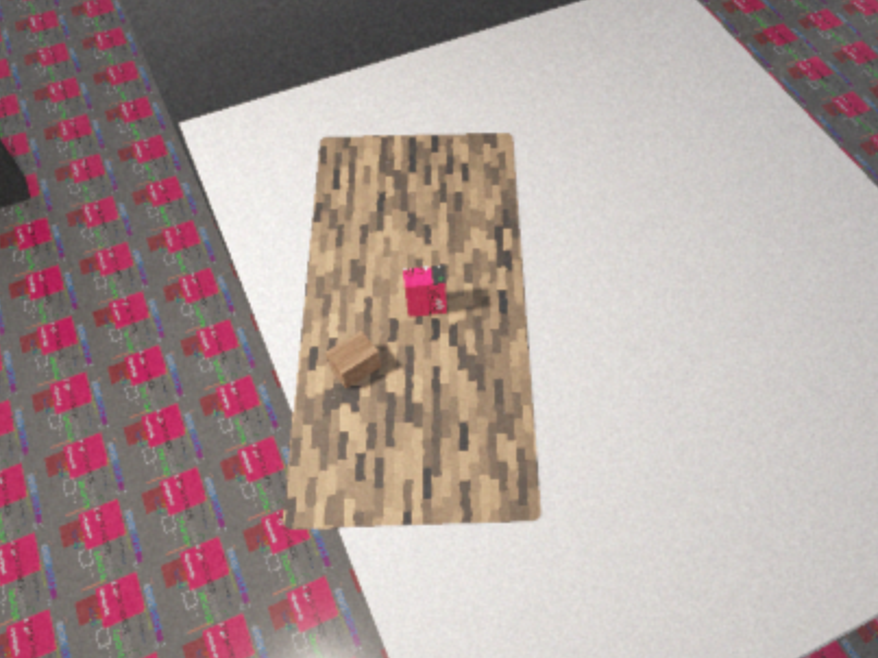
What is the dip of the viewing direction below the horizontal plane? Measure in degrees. 57 deg
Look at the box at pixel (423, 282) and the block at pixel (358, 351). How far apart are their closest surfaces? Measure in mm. 57mm
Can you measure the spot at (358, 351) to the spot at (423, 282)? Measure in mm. 97mm
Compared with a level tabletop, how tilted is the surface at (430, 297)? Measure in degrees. 90 deg
